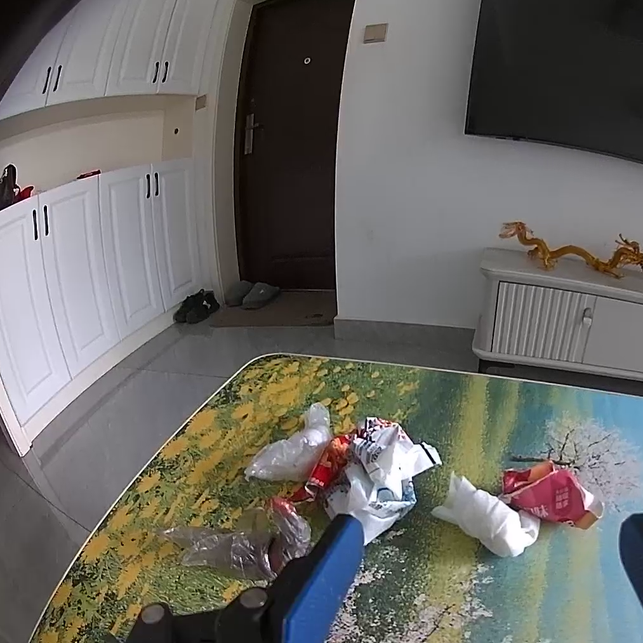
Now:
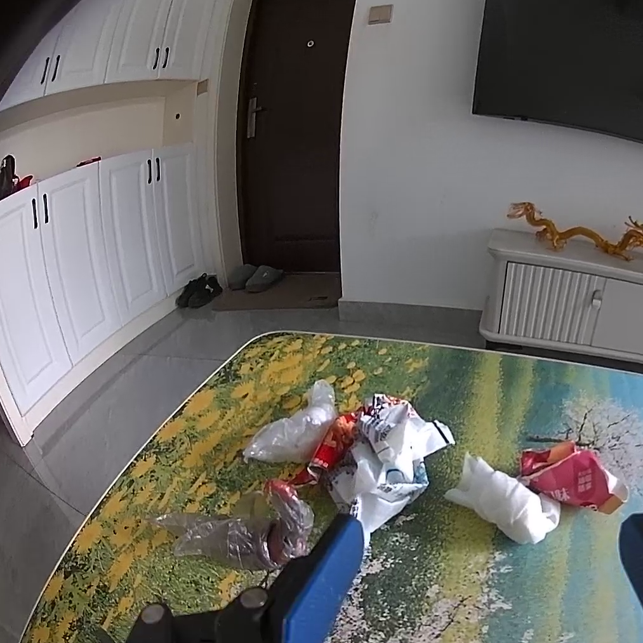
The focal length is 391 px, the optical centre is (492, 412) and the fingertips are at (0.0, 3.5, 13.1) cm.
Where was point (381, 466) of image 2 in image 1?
[372, 485]
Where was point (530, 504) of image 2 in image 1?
[509, 521]
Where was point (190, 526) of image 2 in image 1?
[196, 539]
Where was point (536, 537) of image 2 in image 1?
[515, 551]
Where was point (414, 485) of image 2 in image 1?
[403, 502]
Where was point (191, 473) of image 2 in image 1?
[195, 489]
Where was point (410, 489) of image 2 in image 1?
[400, 506]
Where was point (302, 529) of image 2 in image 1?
[300, 542]
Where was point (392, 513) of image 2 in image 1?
[383, 529]
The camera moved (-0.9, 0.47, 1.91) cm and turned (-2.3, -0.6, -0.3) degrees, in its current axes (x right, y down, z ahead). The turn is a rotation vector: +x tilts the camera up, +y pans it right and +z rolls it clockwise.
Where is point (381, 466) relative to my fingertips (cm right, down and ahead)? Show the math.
Same point in image 1: (372, 485)
Lens distortion: small
Corrected for the turn = (372, 485) rotated by (2.3, 0.6, 0.3) degrees = (377, 468)
Parallax in x = 377 − 381 = -4 px, too small to triangulate
Estimated depth ≈ 21.0 cm
Right of the camera ≈ -6.2 cm
Down from the camera ≈ 3.0 cm
From the fingertips = (right, down, depth) − fingertips = (-6.2, 3.0, 21.0) − (0.0, 3.5, 13.1) = (-6.2, -0.5, 7.9) cm
Between the fingers? no
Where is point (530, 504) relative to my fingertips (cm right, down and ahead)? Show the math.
Same point in image 1: (509, 521)
Lens distortion: small
Corrected for the turn = (509, 521) rotated by (2.3, 0.6, 0.3) degrees = (512, 504)
Parallax in x = 512 − 530 = -18 px
Pixels from centre = 512 − 492 = 20 px
Depth = (focal length × move right − pixels from centre × move ahead) / parallax = (391 × (-0.9) − 20 × 1.91) / (-18) = (-351.9 − 38.2) / (-18) = -390.1 / (-18) = 21.7 cm
Right of the camera ≈ 2.2 cm
Down from the camera ≈ 5.3 cm
From the fingertips = (right, down, depth) − fingertips = (2.2, 5.3, 21.7) − (0.0, 3.5, 13.1) = (2.2, 1.8, 8.6) cm
Between the fingers? no
